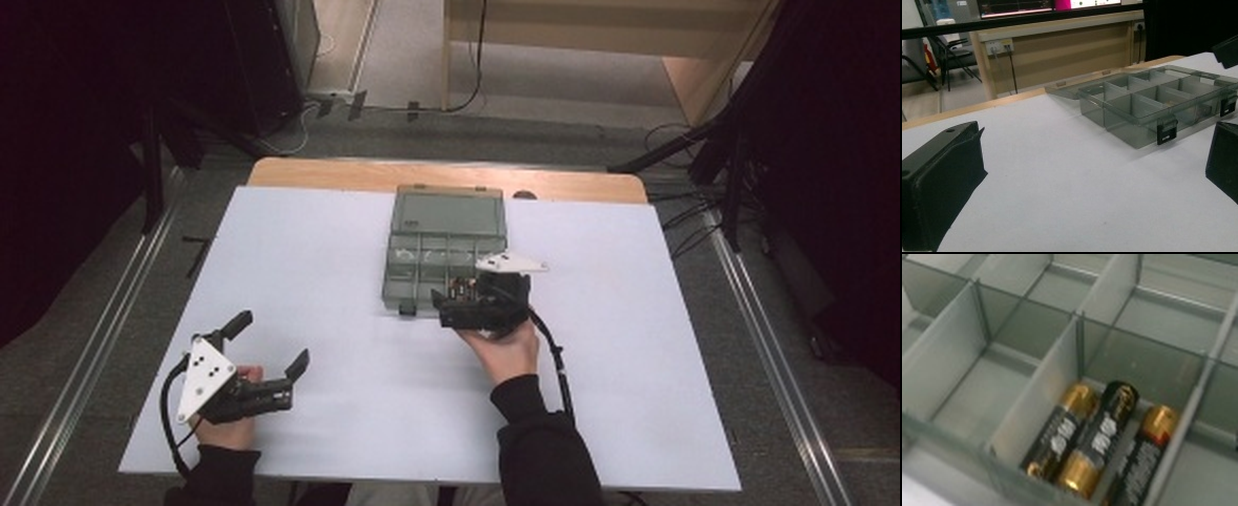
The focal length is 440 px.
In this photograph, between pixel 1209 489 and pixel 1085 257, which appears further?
pixel 1085 257

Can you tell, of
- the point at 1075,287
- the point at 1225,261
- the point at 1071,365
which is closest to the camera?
the point at 1071,365

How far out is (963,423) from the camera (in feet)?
0.609

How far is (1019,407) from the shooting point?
0.144m

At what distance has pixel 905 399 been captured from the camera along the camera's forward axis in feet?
0.533

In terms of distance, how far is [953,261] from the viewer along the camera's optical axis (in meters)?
0.230

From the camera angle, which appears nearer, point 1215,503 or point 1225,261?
point 1215,503

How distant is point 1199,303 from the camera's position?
22.2 cm

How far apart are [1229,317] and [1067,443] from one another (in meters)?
0.072

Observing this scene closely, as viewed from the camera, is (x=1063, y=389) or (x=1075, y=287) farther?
(x=1075, y=287)

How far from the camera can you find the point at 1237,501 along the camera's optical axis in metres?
0.166

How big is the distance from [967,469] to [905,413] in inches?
1.27

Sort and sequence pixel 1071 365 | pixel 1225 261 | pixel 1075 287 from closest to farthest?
pixel 1071 365 → pixel 1225 261 → pixel 1075 287

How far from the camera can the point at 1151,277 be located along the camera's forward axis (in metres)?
0.232

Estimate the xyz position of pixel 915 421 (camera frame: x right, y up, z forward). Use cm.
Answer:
(-5.2, -1.4, 14.0)

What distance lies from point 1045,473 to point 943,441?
3.9 cm

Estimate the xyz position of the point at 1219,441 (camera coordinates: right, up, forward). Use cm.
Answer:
(5.6, -2.3, 18.0)

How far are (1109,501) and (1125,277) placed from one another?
0.100 m

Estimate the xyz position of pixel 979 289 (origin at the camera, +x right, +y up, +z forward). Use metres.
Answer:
(-0.038, 0.038, 0.179)

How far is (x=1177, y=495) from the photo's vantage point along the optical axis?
0.168m

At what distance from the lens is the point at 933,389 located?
178mm

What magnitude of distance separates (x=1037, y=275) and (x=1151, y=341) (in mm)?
98
